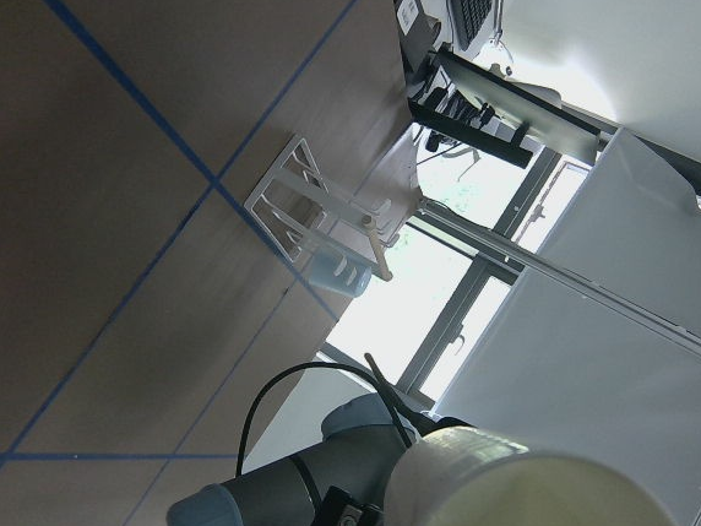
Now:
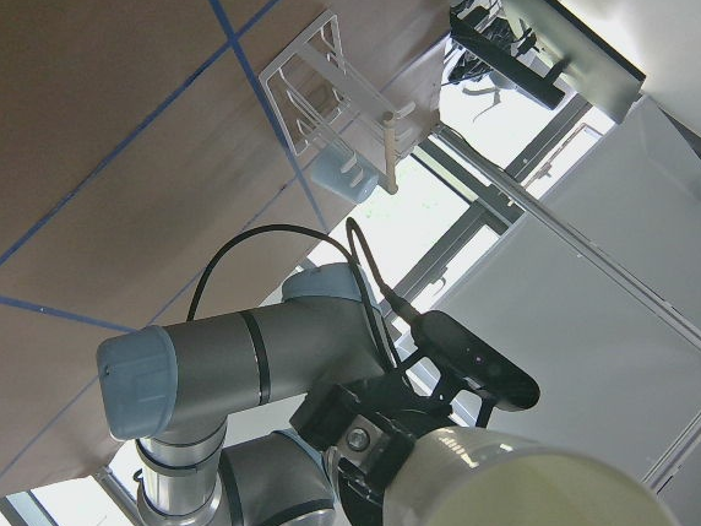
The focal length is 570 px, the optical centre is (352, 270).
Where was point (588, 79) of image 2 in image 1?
[550, 137]
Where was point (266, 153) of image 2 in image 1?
[263, 267]
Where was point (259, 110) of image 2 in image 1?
[249, 233]
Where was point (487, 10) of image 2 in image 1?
[445, 89]
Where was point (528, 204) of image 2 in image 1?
[525, 258]
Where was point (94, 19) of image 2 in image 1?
[90, 199]
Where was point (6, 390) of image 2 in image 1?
out of view
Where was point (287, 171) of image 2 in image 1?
[286, 277]
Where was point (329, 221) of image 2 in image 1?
[334, 309]
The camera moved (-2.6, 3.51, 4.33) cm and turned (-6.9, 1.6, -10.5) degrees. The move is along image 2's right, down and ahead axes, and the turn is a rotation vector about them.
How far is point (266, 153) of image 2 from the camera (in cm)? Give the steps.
Match in image 1: (263, 267)
Lens distortion: small
Without the rotation = (263, 267) rotated by (6.9, -1.6, 10.5) degrees = (254, 180)
Parallax in y = 180 − 153 = 27 px
Pixels from centre = 180 − 270 = -90 px
Depth = (focal length × move down − pixels from centre × move ahead) ÷ parallax = (570 × 3.51 − (-90) × 4.33) ÷ 27 = (2000.7 − (-389.7)) ÷ 27 = 2390.4 ÷ 27 = 88.5 cm
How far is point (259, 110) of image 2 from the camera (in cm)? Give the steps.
Match in image 1: (249, 233)
Lens distortion: small
Without the rotation = (249, 233) rotated by (6.9, -1.6, 10.5) degrees = (246, 143)
Parallax in y = 143 − 110 = 33 px
Pixels from centre = 143 − 270 = -127 px
Depth = (focal length × move down − pixels from centre × move ahead) ÷ parallax = (570 × 3.51 − (-127) × 4.33) ÷ 33 = (2000.7 − (-549.91)) ÷ 33 = 2550.61 ÷ 33 = 77.3 cm
